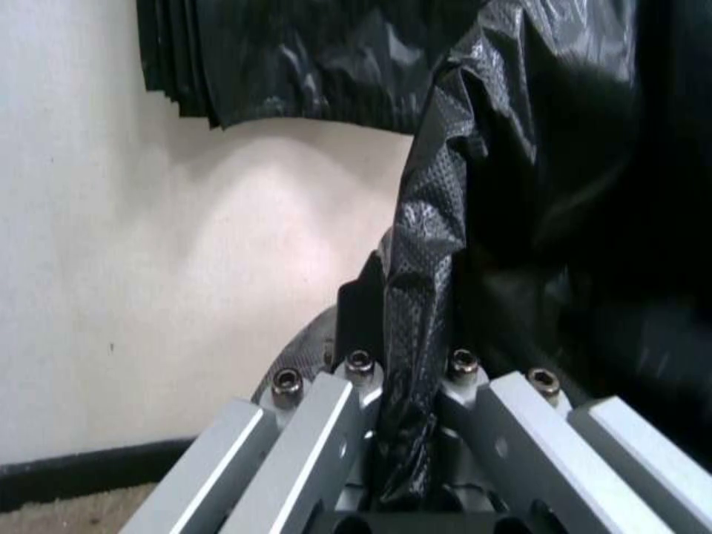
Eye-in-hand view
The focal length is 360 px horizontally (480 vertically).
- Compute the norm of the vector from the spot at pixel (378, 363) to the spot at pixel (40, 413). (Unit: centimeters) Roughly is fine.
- 48 cm.
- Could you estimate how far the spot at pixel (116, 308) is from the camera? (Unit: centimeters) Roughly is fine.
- 39 cm.
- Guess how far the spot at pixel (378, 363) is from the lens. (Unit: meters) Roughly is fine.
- 0.10 m.
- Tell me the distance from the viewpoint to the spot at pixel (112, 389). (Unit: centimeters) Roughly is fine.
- 42 cm.
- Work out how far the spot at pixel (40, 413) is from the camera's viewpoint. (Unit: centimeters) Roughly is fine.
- 40 cm.
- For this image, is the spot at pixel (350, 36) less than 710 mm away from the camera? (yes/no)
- Yes.
